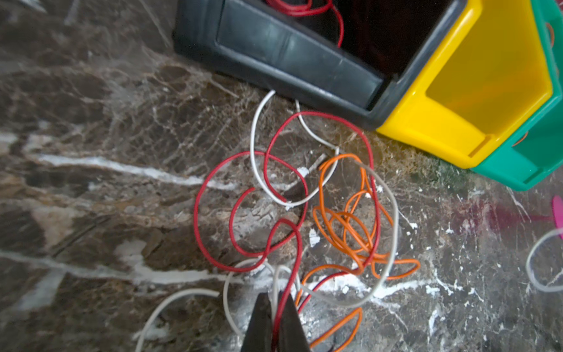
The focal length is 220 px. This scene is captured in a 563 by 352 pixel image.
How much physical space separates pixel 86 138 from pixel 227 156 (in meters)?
0.060

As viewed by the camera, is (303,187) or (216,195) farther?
(303,187)

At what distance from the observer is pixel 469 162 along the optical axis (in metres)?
0.186

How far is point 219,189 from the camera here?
4.44 inches

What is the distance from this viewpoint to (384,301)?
0.158 m

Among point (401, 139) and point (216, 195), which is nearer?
point (216, 195)

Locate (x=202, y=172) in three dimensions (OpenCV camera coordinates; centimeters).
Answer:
(-4.1, -0.1, 11.0)

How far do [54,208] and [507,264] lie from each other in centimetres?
41.4

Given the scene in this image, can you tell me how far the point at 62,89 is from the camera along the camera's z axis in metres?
0.088

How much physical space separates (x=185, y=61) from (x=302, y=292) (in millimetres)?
137

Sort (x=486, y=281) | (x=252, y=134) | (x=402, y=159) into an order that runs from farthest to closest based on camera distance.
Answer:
(x=486, y=281)
(x=402, y=159)
(x=252, y=134)

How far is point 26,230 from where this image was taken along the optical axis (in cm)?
7.5

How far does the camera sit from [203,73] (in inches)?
4.70

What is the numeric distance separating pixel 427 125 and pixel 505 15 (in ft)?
0.422

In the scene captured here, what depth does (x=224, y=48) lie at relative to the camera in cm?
9.1

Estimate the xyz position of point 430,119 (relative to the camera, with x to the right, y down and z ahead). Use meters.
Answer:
(0.098, -0.035, 0.149)

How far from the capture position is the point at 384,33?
0.453 feet

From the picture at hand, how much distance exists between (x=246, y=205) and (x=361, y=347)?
4.59 inches

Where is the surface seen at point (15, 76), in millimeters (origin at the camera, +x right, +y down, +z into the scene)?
(-104, -36, 81)

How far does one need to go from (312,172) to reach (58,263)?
128mm

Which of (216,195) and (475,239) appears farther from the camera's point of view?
(475,239)

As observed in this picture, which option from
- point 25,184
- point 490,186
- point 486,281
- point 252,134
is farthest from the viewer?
point 490,186

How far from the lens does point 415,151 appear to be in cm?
21.0
